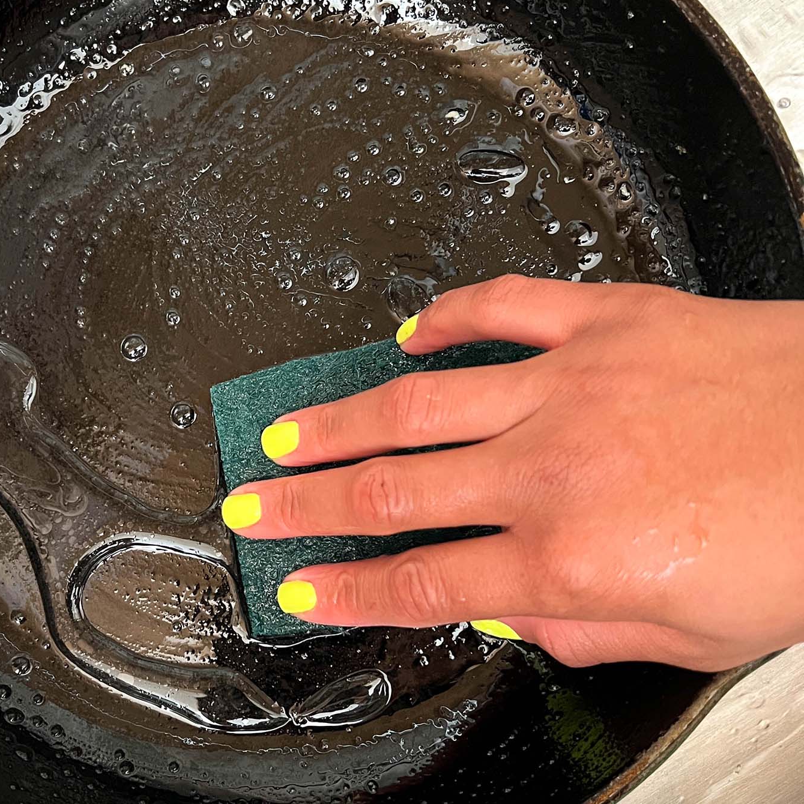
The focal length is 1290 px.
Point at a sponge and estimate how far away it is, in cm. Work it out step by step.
Location: (297, 395)
Edge pixels: (248, 622), (392, 340)
Apparent size = √((392 − 248)² + (622 − 340)²) = 317 px
Actual size ≈ 7.9 cm
Distance = focal length × actual size ÷ apparent size = 1290 × 7.9 ÷ 317 = 32.1 cm
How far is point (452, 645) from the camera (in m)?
0.340
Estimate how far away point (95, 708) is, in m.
0.338
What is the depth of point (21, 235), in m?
0.347
